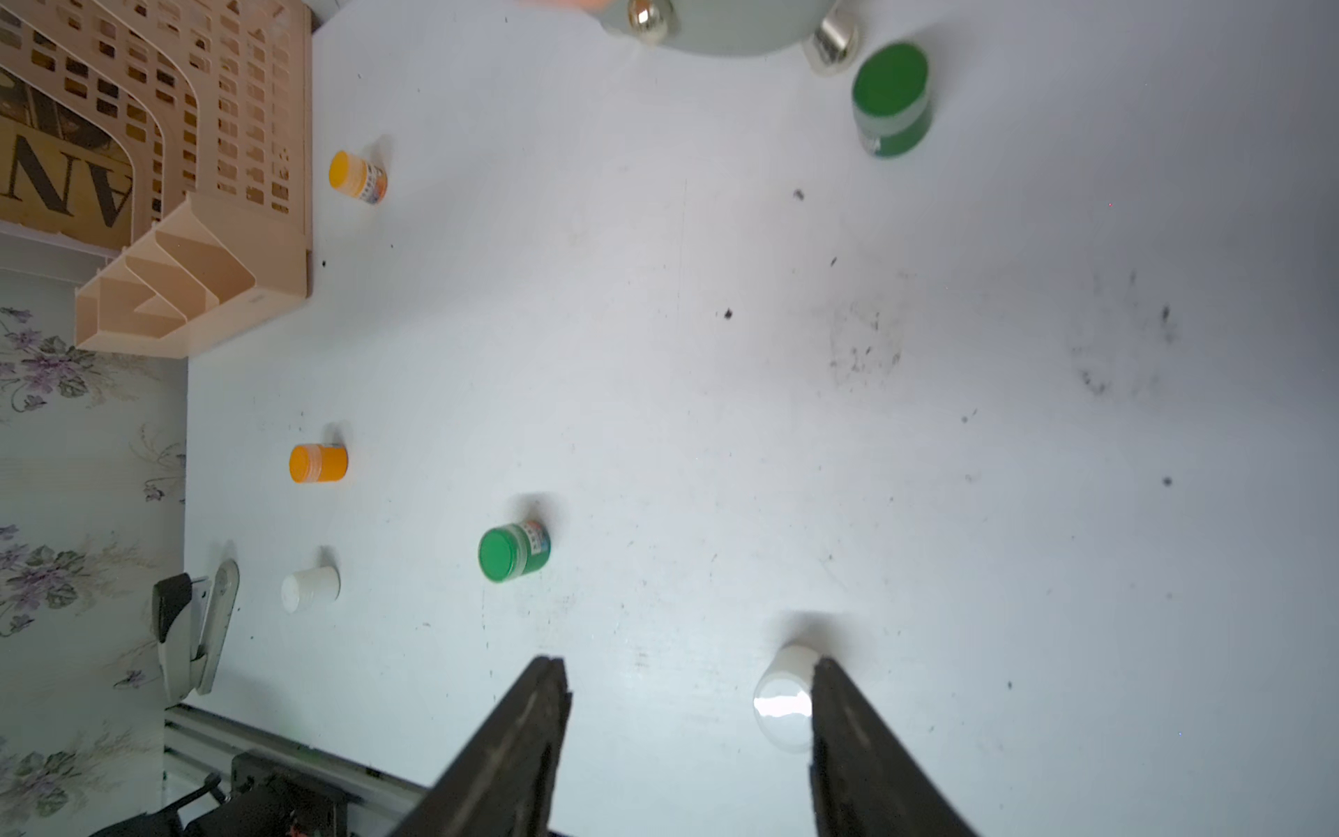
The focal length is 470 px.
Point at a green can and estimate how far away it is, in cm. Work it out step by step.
Pixel: (513, 547)
Endpoints: (507, 525), (521, 574)
Apparent span = sqrt((521 - 507)^2 + (574 - 525)^2) = 51 px
True span: about 3.1 cm
Distance from the camera = focal length * true span / apparent span = 470 * 3.1 / 51 = 28.6 cm
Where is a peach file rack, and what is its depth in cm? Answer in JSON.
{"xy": [188, 77], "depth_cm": 42.6}
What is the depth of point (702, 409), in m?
0.276
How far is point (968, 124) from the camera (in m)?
0.221
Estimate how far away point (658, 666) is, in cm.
28.0
